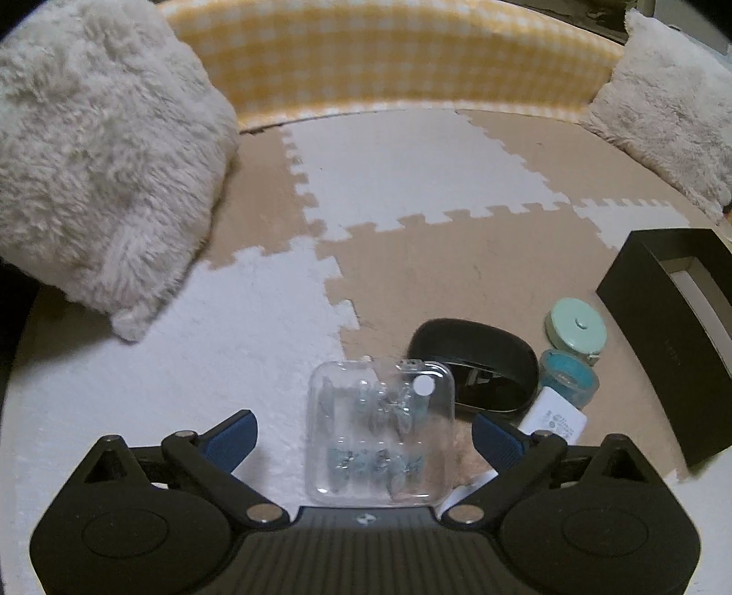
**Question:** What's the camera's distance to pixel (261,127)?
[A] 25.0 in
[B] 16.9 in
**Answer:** B

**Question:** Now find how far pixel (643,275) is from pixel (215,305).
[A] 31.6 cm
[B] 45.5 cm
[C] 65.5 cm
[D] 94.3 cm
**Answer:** A

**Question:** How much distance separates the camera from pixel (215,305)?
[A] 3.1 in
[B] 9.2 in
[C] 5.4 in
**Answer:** B

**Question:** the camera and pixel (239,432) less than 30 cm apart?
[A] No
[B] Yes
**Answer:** B

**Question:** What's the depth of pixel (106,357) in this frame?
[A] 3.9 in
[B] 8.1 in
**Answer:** B

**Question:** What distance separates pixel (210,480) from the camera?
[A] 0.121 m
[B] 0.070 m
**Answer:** B

